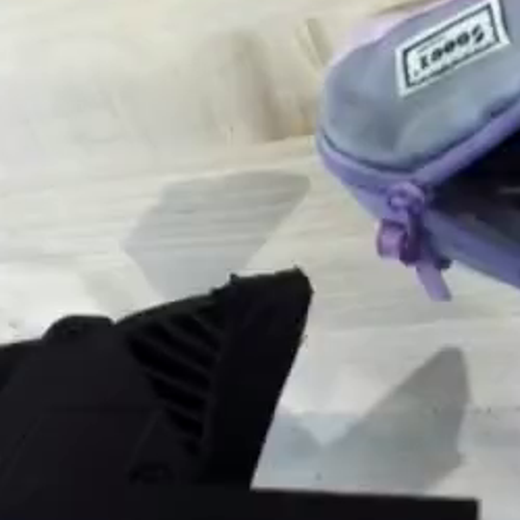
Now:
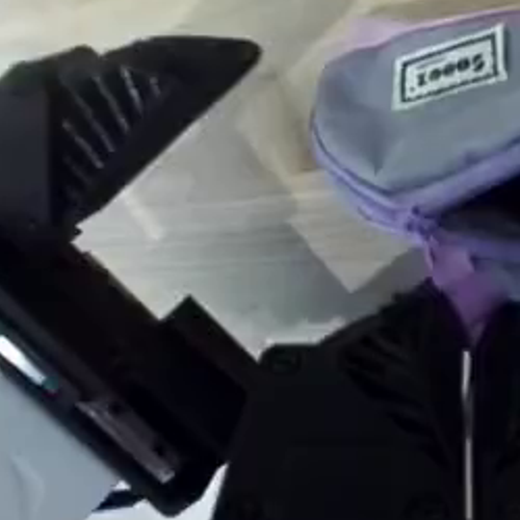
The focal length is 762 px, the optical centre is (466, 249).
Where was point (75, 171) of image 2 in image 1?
moved
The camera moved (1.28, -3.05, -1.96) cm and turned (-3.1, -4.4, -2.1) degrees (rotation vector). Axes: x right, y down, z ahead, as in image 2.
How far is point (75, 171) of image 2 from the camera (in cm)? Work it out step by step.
In image 1: it moved, so can't triangulate
Depth ≈ 23.1 cm
